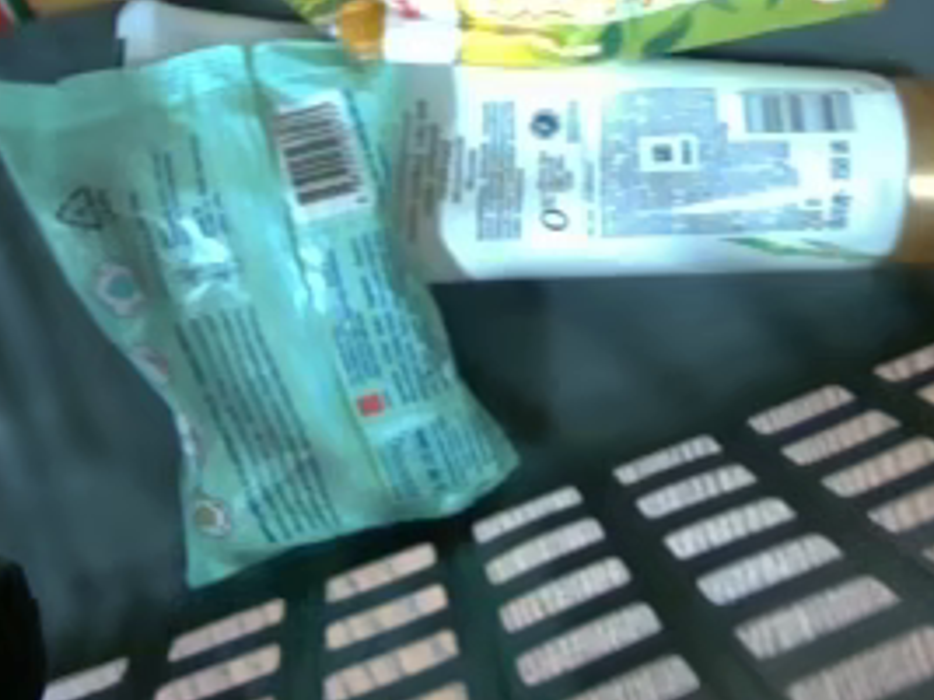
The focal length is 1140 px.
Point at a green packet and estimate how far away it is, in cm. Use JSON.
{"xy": [201, 173], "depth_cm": 22.4}
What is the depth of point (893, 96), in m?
0.26
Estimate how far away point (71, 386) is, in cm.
26.5
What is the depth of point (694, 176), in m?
0.25
